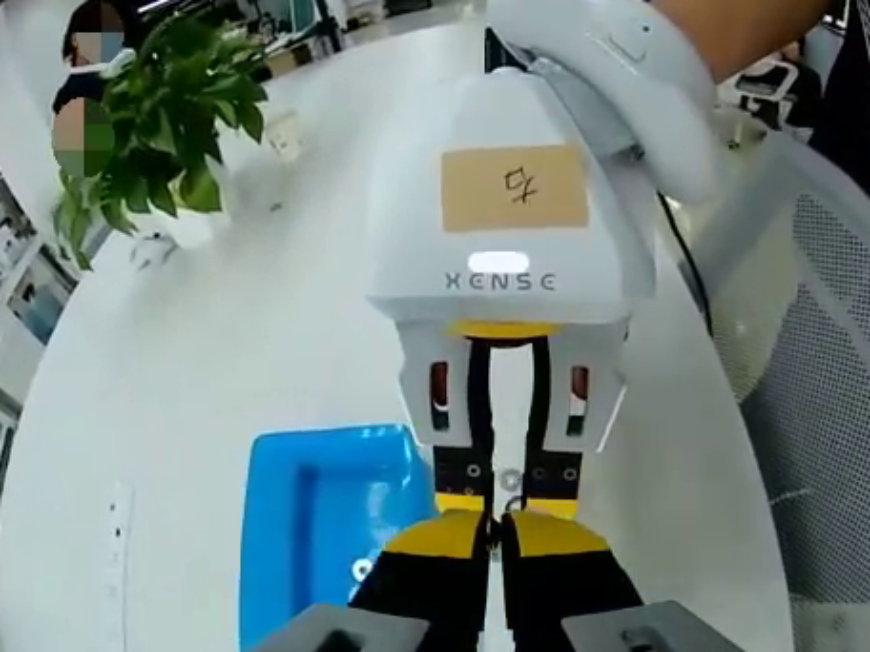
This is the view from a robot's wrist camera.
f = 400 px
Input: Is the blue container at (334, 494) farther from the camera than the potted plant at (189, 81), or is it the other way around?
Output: potted plant
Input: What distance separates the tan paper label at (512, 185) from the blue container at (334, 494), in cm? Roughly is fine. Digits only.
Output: 27
